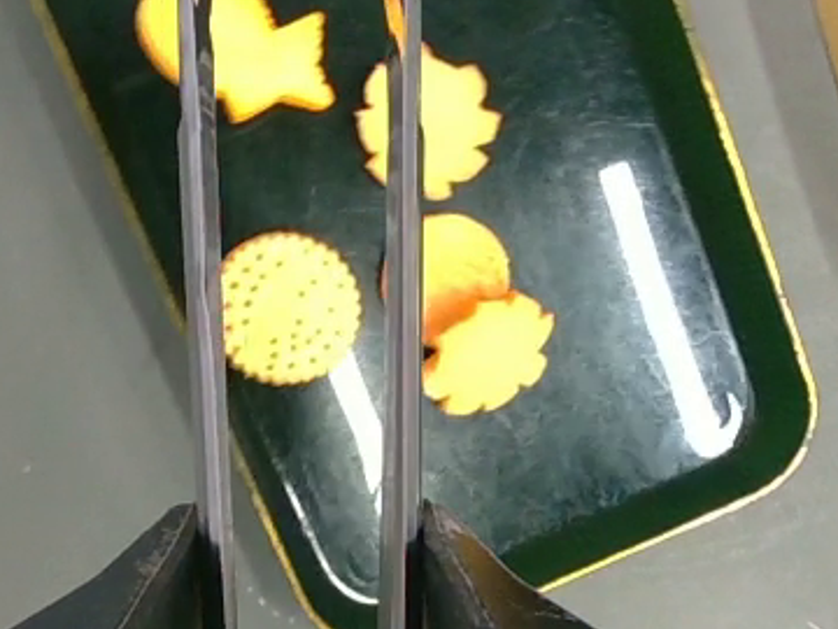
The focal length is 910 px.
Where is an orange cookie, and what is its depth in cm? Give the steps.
Position in the image: (294, 306)
Edge pixels: (288, 231), (295, 382)
Apparent size = √((295 - 288)² + (382 - 231)²) = 151 px
True size ≈ 4.8 cm
Depth = focal length · true size / apparent size = 910 · 4.8 / 151 = 28.9 cm
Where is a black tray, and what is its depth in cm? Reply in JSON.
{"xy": [671, 408], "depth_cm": 31.2}
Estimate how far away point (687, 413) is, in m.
0.31
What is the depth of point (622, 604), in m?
0.32
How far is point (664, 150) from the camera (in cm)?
30.0
